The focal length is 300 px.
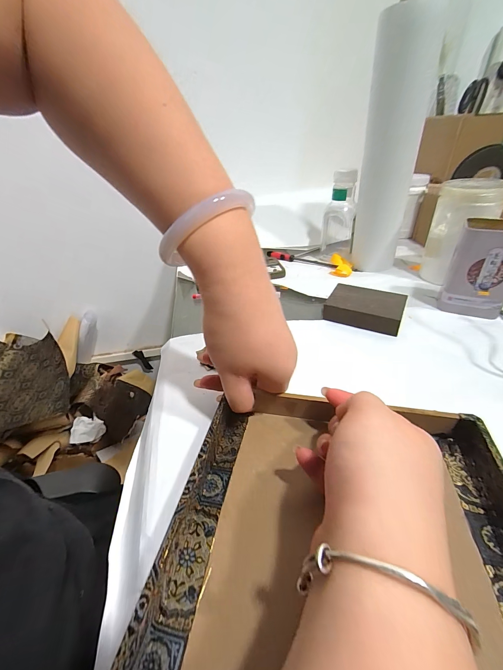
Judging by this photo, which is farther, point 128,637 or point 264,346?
point 264,346

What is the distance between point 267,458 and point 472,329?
12.69 inches

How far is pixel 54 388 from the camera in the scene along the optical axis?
28.74 inches

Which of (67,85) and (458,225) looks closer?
(67,85)

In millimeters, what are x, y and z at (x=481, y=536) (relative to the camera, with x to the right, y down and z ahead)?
(145, 128, 188)

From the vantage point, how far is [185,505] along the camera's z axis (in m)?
0.190

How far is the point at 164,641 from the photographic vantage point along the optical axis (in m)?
0.157

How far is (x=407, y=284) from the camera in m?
0.494

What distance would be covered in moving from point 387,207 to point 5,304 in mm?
989

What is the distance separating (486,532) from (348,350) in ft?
0.758

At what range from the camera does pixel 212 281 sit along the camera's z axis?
0.207m

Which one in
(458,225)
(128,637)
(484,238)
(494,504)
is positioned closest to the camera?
(128,637)

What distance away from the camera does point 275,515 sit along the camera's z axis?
8.08 inches

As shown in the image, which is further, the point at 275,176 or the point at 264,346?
the point at 275,176

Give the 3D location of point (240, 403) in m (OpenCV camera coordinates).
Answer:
(-0.009, 0.056, 0.244)

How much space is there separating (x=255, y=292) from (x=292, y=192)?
24.92 inches

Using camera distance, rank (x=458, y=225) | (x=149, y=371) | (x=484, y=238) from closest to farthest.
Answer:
(x=484, y=238) < (x=458, y=225) < (x=149, y=371)

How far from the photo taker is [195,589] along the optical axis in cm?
17.4

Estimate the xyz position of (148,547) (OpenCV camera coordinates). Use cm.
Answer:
(-6.9, 14.3, 19.9)

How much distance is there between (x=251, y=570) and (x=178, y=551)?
4.6cm

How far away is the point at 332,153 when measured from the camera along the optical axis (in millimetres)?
647

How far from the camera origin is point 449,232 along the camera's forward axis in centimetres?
44.6

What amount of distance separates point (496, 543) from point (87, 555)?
30.6cm
